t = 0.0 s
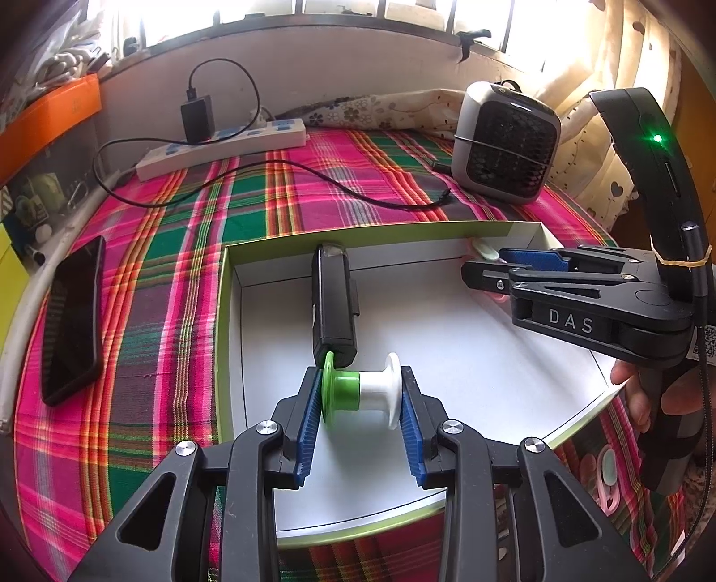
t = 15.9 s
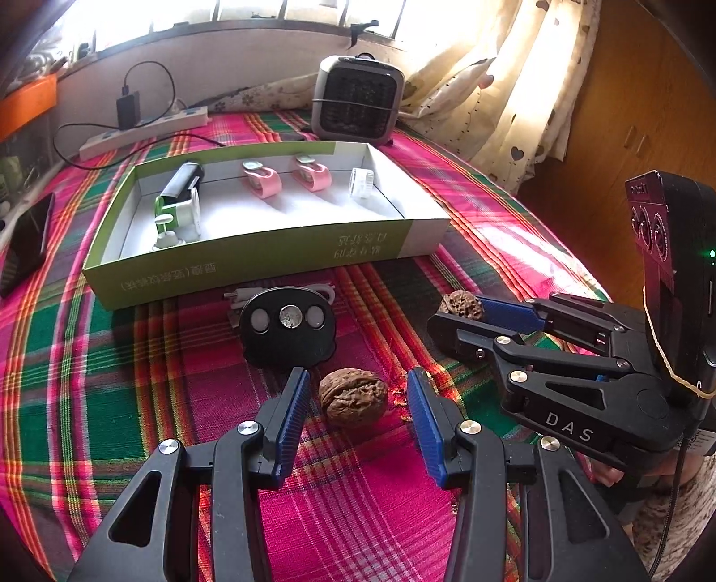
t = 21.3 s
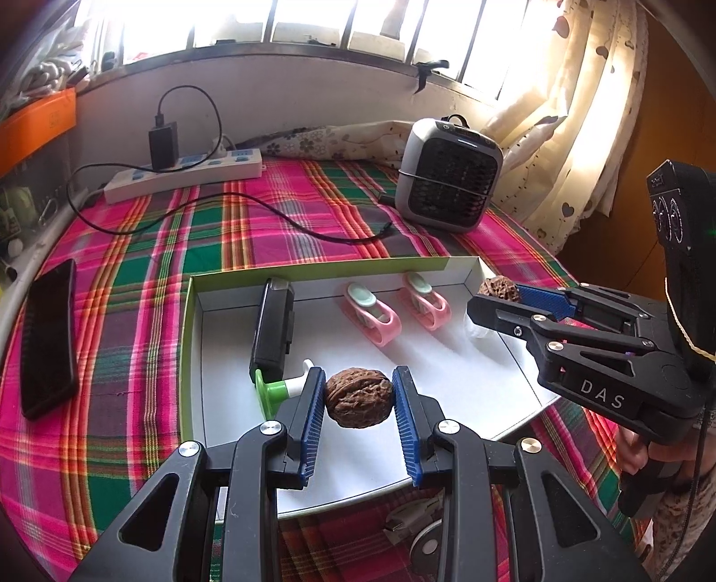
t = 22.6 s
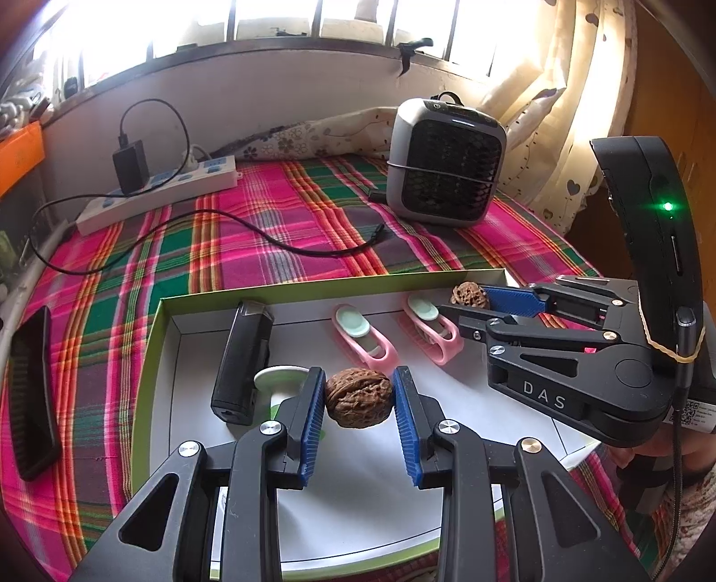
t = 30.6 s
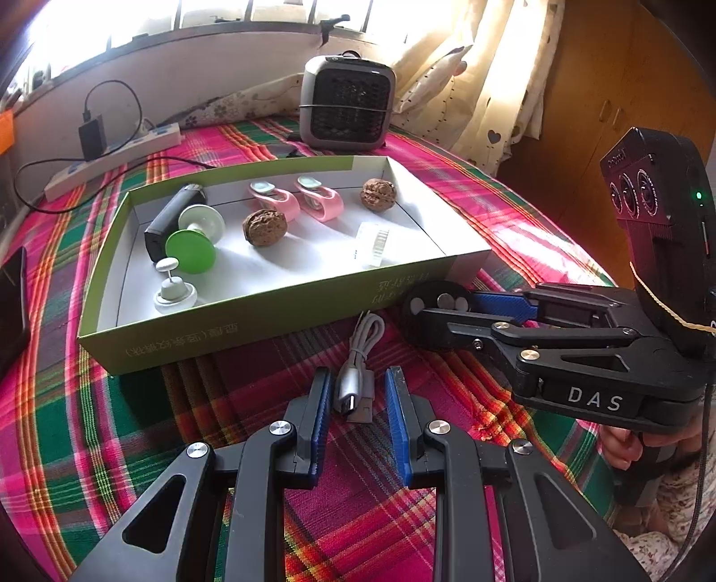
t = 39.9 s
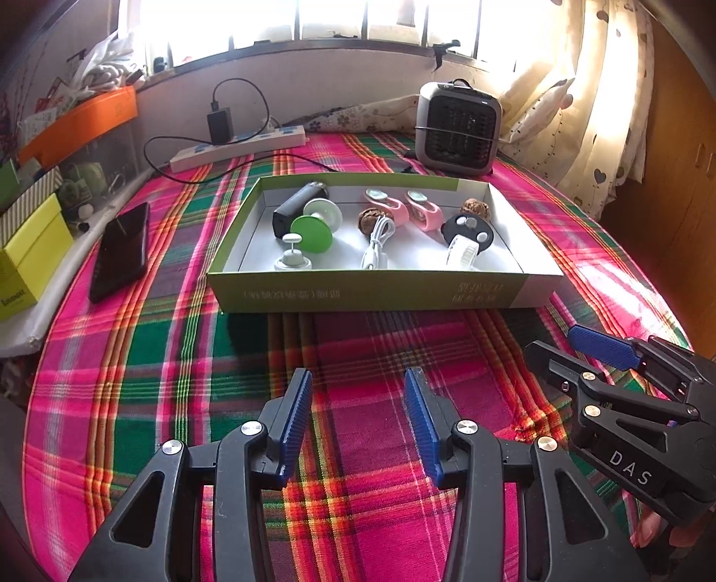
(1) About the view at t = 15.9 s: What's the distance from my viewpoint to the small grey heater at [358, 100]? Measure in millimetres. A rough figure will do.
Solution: about 296 millimetres
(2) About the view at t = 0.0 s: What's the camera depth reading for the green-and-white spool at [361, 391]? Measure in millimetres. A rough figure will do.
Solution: about 107 millimetres
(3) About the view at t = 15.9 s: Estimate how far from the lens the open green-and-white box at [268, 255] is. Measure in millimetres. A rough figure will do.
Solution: about 145 millimetres
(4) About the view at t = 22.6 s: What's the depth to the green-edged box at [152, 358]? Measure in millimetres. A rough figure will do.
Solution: about 116 millimetres
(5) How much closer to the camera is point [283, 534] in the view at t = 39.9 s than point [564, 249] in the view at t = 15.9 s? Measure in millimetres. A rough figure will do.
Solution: 218 millimetres
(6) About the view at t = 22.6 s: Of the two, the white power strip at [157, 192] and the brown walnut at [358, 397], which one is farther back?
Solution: the white power strip
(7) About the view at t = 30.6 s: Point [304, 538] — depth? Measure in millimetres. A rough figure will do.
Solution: about 80 millimetres
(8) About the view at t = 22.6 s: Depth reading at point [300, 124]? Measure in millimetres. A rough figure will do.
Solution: about 363 millimetres
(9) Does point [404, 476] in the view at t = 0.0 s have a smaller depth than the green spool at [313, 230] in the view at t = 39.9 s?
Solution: yes
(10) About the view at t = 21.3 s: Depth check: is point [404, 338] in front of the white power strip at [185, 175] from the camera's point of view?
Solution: yes
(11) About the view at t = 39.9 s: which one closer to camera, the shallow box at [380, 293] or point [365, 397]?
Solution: point [365, 397]
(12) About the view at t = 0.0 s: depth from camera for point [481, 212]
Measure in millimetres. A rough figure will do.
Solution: about 251 millimetres
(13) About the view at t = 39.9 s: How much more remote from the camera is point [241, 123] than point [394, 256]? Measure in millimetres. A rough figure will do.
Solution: about 240 millimetres
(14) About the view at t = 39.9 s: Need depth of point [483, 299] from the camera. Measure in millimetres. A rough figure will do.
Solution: about 171 millimetres
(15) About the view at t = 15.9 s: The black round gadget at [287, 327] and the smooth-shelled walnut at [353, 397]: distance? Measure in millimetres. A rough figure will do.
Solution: about 41 millimetres
